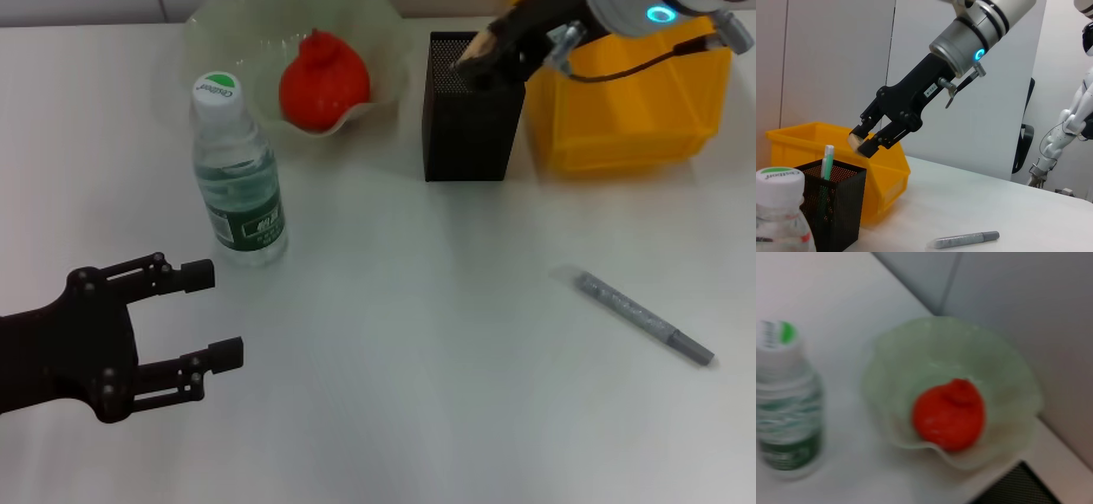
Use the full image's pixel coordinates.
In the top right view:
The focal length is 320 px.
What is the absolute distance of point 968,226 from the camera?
56.4 cm

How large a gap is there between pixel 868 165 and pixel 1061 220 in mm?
415

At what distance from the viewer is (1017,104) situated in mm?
853

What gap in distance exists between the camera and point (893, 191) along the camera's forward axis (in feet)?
1.80

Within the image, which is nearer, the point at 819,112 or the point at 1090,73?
the point at 819,112

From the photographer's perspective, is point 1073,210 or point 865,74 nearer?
point 1073,210

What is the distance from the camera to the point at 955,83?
2.899ft

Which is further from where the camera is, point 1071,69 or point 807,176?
point 1071,69

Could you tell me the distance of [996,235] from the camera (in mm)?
525

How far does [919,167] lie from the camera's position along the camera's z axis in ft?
2.77

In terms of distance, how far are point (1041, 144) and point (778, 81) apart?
1751 millimetres

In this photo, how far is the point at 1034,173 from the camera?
1955mm

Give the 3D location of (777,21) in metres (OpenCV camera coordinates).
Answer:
(-0.236, -0.176, 0.534)

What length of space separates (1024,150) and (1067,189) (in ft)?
1.28

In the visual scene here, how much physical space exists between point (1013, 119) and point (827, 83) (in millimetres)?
484

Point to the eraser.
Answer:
(858, 142)

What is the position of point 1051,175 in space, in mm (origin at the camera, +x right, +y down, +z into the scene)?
(924, 344, 2287)

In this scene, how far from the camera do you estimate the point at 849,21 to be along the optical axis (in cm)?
71.4
